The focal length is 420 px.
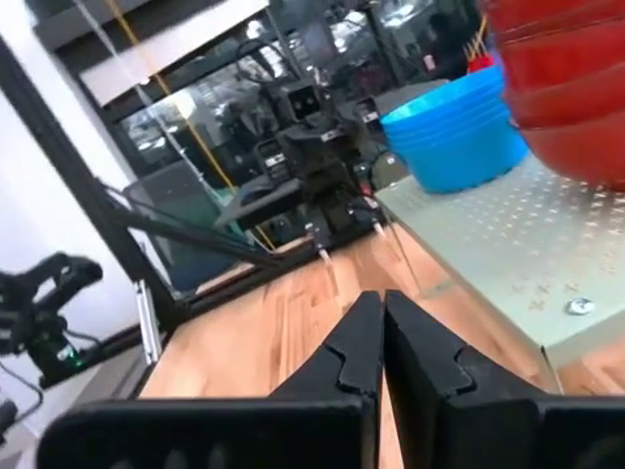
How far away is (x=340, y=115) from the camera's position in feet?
1.93

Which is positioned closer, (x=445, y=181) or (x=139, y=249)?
(x=445, y=181)

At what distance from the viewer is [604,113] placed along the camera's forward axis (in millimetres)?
170

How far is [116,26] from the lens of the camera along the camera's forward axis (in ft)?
9.91

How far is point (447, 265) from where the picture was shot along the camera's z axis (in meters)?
0.24

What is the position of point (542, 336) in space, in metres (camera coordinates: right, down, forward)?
(0.086, 0.038, 0.152)

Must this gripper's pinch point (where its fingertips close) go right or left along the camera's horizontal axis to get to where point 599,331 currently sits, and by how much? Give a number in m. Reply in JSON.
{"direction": "right", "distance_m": 0.086}

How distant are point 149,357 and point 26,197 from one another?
200.5 centimetres

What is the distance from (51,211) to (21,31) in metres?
1.28

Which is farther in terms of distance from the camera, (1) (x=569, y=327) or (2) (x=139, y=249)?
(2) (x=139, y=249)

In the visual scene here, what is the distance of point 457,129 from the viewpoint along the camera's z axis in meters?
0.31

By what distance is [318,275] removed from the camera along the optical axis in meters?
0.70

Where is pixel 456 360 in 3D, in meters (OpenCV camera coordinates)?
(0.023, 0.020, 0.067)

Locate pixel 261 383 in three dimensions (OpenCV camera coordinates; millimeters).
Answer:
(-57, 169, 488)

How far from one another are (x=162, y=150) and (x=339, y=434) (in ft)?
11.04

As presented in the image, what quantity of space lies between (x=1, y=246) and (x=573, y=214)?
254.5 centimetres

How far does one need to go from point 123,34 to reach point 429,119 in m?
3.32

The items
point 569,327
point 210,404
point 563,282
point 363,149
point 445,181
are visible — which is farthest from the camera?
point 363,149

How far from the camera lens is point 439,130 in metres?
0.31

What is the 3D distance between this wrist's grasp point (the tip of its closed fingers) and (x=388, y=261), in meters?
0.53

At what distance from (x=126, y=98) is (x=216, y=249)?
2.75 m

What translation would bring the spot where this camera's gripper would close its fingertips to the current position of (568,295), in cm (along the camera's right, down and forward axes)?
(8.5, 0.6, 5.7)

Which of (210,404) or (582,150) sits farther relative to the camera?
(582,150)

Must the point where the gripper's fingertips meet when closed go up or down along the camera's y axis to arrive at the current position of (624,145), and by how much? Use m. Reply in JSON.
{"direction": "up", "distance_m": 0.058}

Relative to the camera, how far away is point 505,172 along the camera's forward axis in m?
0.32

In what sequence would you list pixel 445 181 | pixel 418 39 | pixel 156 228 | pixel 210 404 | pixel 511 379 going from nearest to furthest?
pixel 210 404
pixel 511 379
pixel 445 181
pixel 156 228
pixel 418 39

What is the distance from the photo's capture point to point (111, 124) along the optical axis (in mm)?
3121
